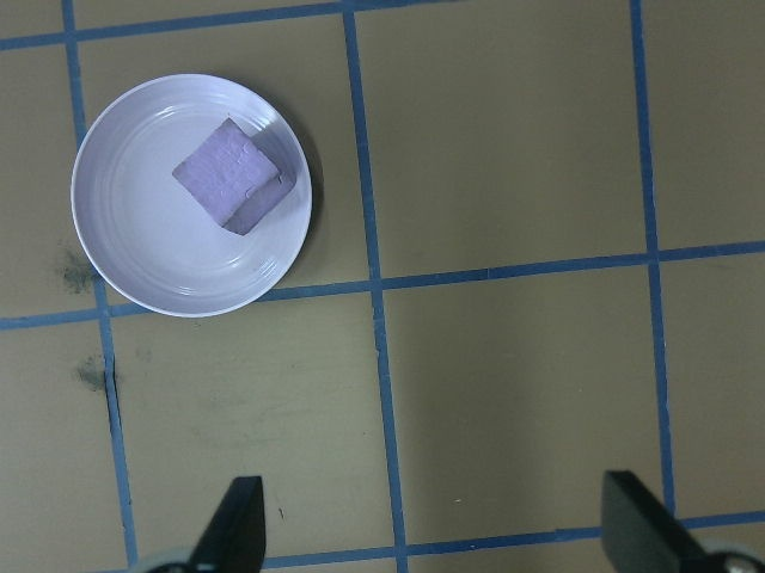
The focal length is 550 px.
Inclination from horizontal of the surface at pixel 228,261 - 5 degrees
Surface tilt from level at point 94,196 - 35 degrees
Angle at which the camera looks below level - 87 degrees
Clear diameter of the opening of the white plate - 18.8cm
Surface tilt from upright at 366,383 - 90 degrees
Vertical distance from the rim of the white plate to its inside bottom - 2.1cm
